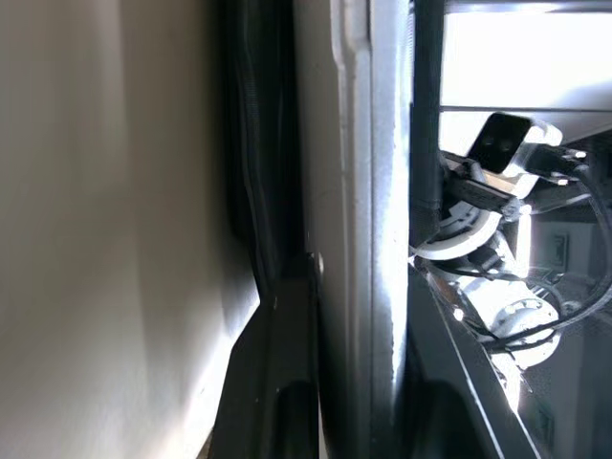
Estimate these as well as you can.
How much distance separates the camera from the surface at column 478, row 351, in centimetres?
6.4 cm.
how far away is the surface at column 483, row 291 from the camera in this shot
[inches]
11.1 in.
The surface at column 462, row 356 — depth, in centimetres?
6.3 cm.
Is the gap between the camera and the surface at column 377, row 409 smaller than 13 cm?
Yes.
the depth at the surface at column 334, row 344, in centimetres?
6.5 cm.
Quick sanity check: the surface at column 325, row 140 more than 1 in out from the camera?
Yes.
